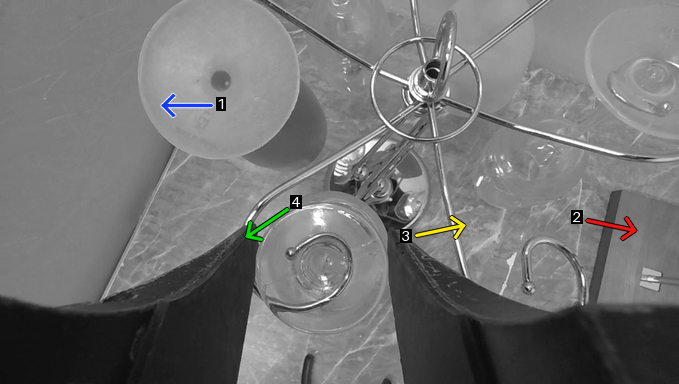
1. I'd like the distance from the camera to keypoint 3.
Looks like 48.3cm.
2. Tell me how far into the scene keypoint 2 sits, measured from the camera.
Around 45.8cm.
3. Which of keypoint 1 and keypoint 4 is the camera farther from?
My answer is keypoint 1.
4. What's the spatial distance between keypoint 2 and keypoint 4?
It's about 54.3cm.
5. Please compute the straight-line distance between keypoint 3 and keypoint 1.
My estimate is 42.2cm.
